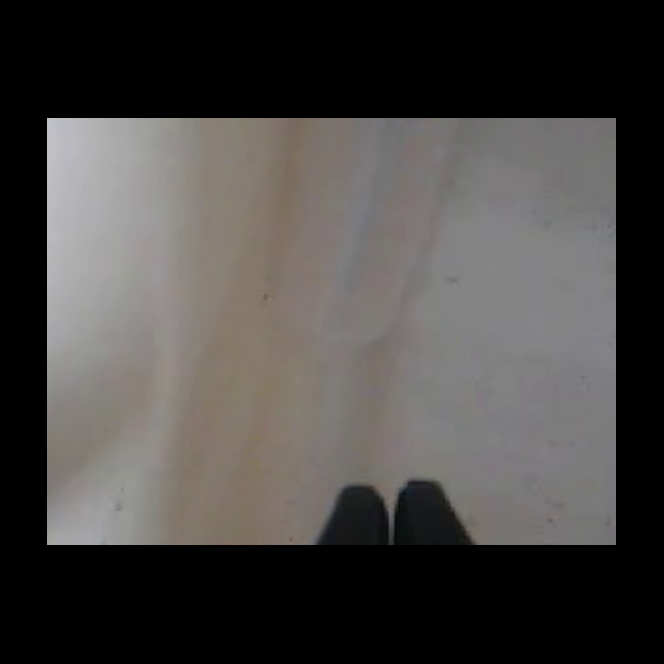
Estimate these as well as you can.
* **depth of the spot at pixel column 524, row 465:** 0.221 meters
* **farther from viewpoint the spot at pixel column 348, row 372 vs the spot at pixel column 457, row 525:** the spot at pixel column 348, row 372
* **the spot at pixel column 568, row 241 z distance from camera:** 0.196 meters
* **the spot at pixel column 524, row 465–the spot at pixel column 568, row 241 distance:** 0.057 meters
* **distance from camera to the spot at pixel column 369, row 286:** 0.216 meters
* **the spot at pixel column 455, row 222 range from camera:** 0.203 meters
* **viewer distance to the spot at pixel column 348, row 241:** 0.213 meters
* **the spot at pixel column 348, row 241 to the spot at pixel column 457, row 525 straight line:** 0.118 meters
